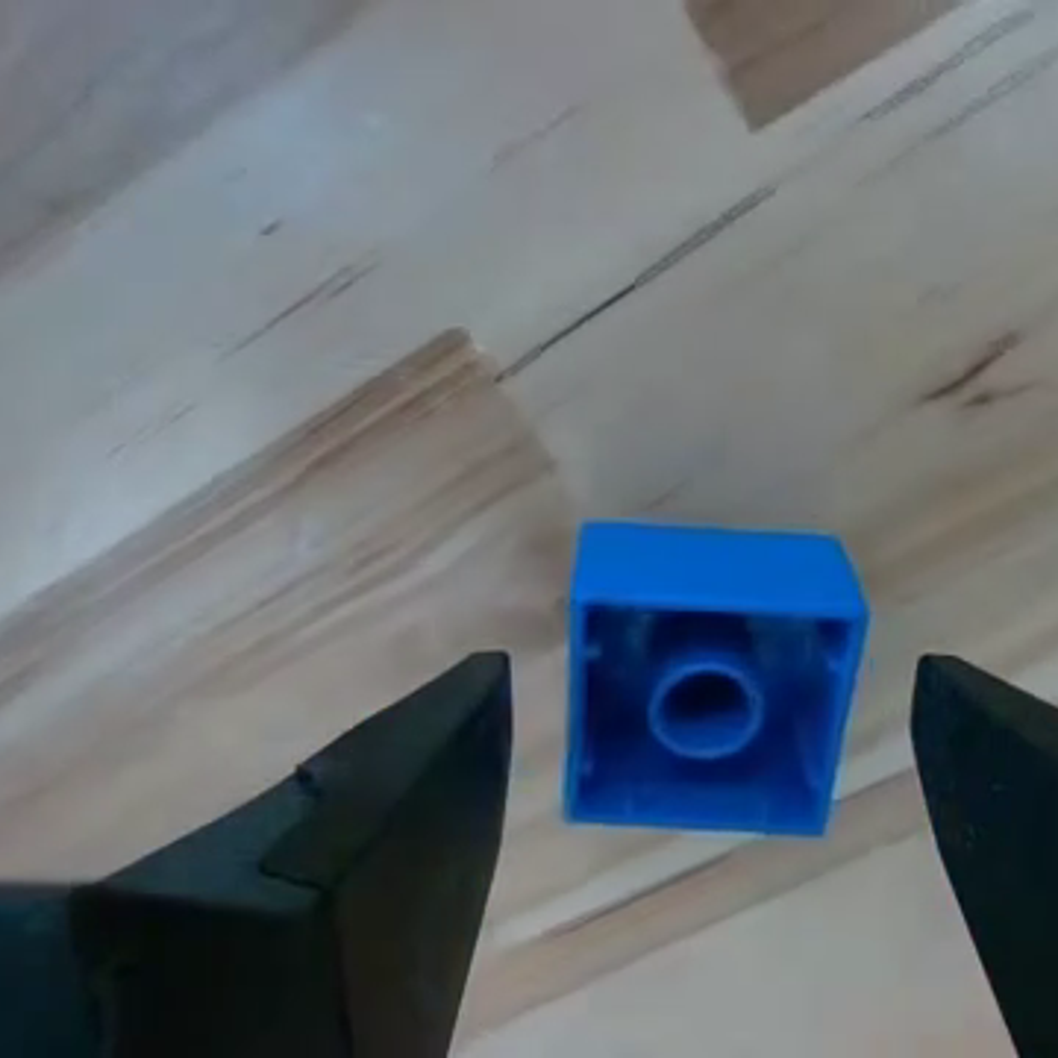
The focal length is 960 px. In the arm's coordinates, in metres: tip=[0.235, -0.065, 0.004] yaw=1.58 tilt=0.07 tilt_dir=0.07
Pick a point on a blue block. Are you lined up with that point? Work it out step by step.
Blue block: at (706, 683)
Going straight down, the gripper lands at: (727, 690)
Offset right in the image ≈ -0.002 m
Offset up in the image ≈ -0.002 m
Image right, in the arm's axes = (cos(yaw), sin(yaw)) = (cos(1.58), sin(1.58)) = (-0.009, 1.000)
Image up, in the arm's axes = (-sin(yaw), cos(yaw)) = (-1.000, -0.009)
Move = offset right × image right + offset up × image up = -0.002 × (-0.009, 1.000) + (-0.002) × (-1.000, -0.009) = (0.002, -0.002) m
Target = tip + move = (0.235, -0.065) + (0.002, -0.002) = (0.237, -0.067) m
Length of the move = √(0.002² + (-0.002)²) = 0.003 m
Lined up (within 0.02 m)? 0.003 < 0.02, so yes
